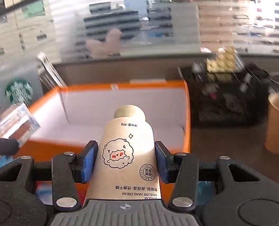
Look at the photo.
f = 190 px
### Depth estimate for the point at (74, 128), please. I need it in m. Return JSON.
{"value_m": 0.455}

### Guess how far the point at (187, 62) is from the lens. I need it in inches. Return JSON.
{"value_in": 17.8}

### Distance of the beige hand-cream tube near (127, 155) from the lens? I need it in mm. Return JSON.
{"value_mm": 116}

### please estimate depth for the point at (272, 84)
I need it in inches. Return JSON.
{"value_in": 14.3}

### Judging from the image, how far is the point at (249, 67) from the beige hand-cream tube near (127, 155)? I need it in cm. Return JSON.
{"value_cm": 40.9}

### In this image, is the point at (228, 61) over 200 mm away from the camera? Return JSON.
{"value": true}

